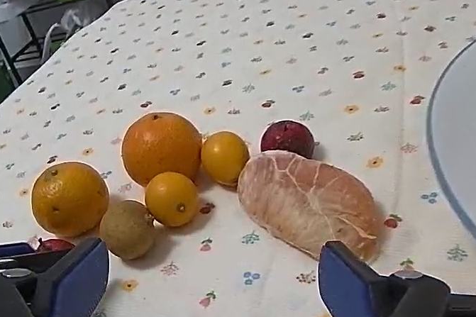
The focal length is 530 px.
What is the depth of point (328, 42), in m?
0.355
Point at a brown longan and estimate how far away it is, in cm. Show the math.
Position in the image: (130, 229)
Endpoints: (109, 208), (146, 253)
Apparent size = sqrt((146 - 109)**2 + (253 - 208)**2) = 58 px
Physical size ~ 2.7 cm
Depth = focal length * physical size / apparent size = 530 * 2.7 / 58 = 24.7 cm
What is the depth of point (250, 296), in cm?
20.0
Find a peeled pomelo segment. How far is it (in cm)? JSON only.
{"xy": [307, 204], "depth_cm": 21.3}
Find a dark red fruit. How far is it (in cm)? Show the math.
Position in the image: (287, 138)
Endpoints: (262, 134), (315, 141)
Apparent size = sqrt((315 - 262)**2 + (141 - 134)**2) = 53 px
Physical size ~ 2.6 cm
Depth = focal length * physical size / apparent size = 530 * 2.6 / 53 = 26.0 cm
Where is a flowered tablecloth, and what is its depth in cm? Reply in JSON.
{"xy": [268, 52], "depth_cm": 37.3}
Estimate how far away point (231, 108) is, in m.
0.323
